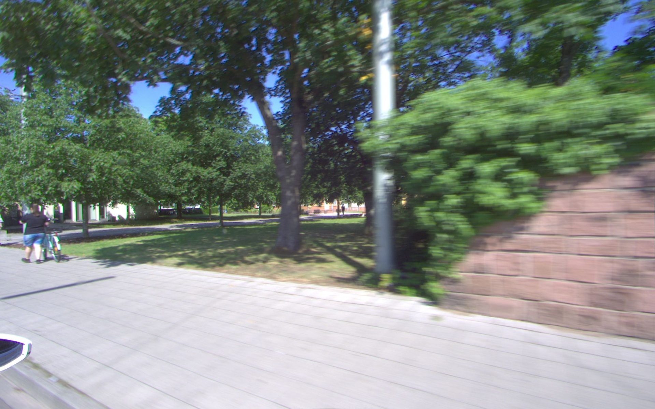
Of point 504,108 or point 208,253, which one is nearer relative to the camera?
point 504,108

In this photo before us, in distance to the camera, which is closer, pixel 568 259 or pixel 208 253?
pixel 568 259

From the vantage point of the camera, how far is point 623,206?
3.08 meters

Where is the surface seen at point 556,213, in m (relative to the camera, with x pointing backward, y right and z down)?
(-3.37, 2.30, 0.02)

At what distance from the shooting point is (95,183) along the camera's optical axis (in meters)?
15.3

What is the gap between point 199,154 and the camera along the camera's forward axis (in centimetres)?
2172

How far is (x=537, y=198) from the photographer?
3.44 metres

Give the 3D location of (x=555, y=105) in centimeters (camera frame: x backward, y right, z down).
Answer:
(-324, 220, -98)

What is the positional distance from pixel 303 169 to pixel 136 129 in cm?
902

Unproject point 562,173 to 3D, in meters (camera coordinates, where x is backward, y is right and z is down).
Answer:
(-3.33, 2.33, -0.35)

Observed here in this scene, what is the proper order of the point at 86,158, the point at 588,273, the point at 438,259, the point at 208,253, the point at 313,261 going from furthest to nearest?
1. the point at 86,158
2. the point at 208,253
3. the point at 313,261
4. the point at 438,259
5. the point at 588,273

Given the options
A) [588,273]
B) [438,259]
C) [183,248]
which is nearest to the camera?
[588,273]

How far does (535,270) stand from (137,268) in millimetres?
7627

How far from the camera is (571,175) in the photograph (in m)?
3.30

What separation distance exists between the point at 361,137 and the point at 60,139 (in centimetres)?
1737

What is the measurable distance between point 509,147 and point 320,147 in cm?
1369

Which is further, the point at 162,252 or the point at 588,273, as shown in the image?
the point at 162,252

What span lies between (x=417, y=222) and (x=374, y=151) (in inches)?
37.9

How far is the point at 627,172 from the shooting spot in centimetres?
308

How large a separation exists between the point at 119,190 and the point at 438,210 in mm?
17146

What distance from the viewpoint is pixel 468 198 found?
3710mm

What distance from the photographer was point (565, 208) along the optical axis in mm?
3326

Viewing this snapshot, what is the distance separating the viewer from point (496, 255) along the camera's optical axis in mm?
3671
